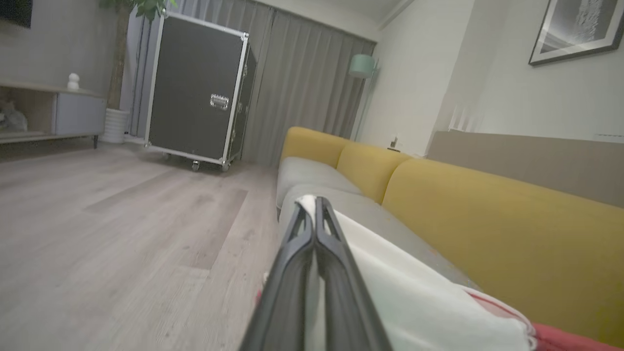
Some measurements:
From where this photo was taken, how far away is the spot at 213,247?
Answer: 1.14 meters
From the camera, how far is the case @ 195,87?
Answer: 2.07 meters
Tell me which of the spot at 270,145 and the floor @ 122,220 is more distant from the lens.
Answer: the spot at 270,145
